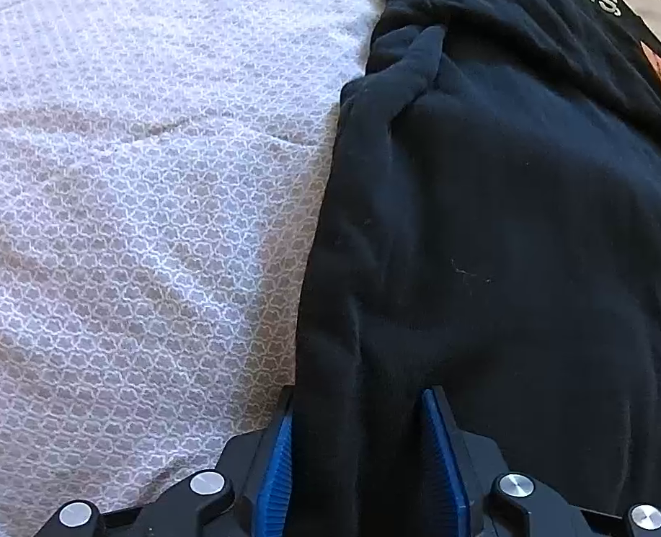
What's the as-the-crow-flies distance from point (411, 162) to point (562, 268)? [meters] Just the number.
0.065
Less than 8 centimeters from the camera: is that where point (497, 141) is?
Nope.
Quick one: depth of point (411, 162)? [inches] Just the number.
5.3
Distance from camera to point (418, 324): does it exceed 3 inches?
Yep.
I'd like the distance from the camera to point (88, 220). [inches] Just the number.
4.5
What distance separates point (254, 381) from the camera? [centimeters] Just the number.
11.2
